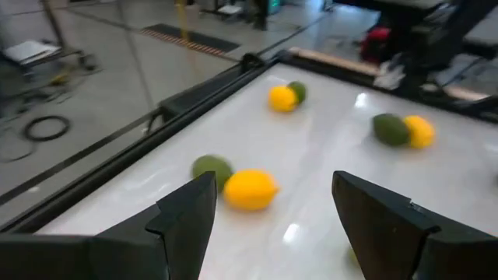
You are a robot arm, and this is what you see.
Input: Would it be false to say the dark green oval toy fruit @ (391, 131) is to the left of the yellow fruit @ (251, 189) from the camera's view? Answer in JSON.
Output: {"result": "yes"}
Input: Along the camera's left-right direction, which way would the yellow fruit @ (251, 189) have to move to get closer to the dark green oval toy fruit @ (391, 131): right or left? Answer in JSON.
Output: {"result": "right"}
